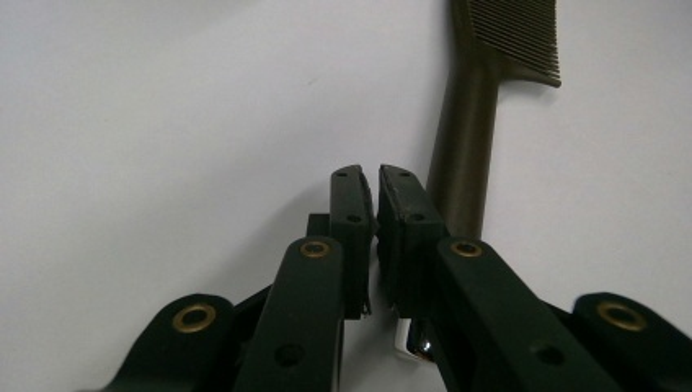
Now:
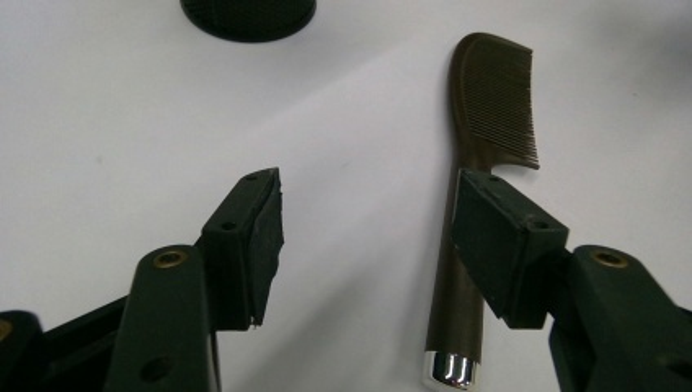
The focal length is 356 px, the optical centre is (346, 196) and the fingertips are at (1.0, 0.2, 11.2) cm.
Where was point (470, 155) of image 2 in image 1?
[473, 68]
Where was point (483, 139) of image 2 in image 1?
[491, 48]
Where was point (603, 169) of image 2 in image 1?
[639, 87]
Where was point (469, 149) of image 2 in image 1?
[471, 59]
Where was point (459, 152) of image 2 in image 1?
[460, 64]
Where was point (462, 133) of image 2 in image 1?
[463, 38]
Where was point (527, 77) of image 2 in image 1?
out of view
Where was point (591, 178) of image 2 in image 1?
[624, 99]
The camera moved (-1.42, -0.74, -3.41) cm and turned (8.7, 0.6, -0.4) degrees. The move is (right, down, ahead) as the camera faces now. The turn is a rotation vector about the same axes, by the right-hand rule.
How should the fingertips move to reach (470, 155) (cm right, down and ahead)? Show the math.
Same point in image 1: (473, 68)
Lens distortion: small
With the camera's turn undone = (473, 68) rotated by (-8.7, -0.6, 0.4) degrees = (464, 127)
Shift in y = 127 - 155 = -28 px
Pixels from centre = 127 - 196 = -69 px
Depth = (focal length · move down - pixels from centre · move ahead) / shift = (356 · (-0.74) - (-69) · (-3.41)) / (-28) = (-263.44 - 235.29) / (-28) = -498.73 / (-28) = 17.8 cm
Right of the camera = (x - centre x) · depth / focal length = (470 - 346) · 17.8 / 356 = 6.2 cm
Down from the camera = (y - centre y) · depth / focal length = (155 - 196) · 17.8 / 356 = -2.1 cm
Offset = (right, down, depth) - fingertips = (6.2, -2.1, 17.8) - (1.0, 0.2, 11.2) = (5.2, -2.3, 6.6) cm
Is that point where the fingertips would close? no
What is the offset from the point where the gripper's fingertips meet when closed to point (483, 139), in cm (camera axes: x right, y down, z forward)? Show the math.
Same point in image 1: (491, 48)
Lens distortion: small
With the camera's turn undone = (491, 48) rotated by (-8.7, -0.6, 0.4) degrees = (481, 109)
Shift in y = 109 - 139 = -30 px
Pixels from centre = 109 - 196 = -87 px
Depth = (focal length · move down - pixels from centre · move ahead) / shift = (356 · (-0.74) - (-87) · (-3.41)) / (-30) = (-263.44 - 296.67) / (-30) = -560.11 / (-30) = 18.7 cm
Right of the camera = (x - centre x) · depth / focal length = (483 - 346) · 18.7 / 356 = 7.2 cm
Down from the camera = (y - centre y) · depth / focal length = (139 - 196) · 18.7 / 356 = -3.0 cm
Offset = (right, down, depth) - fingertips = (7.2, -3.0, 18.7) - (1.0, 0.2, 11.2) = (6.2, -3.2, 7.5) cm
Is that point where the fingertips would close? no
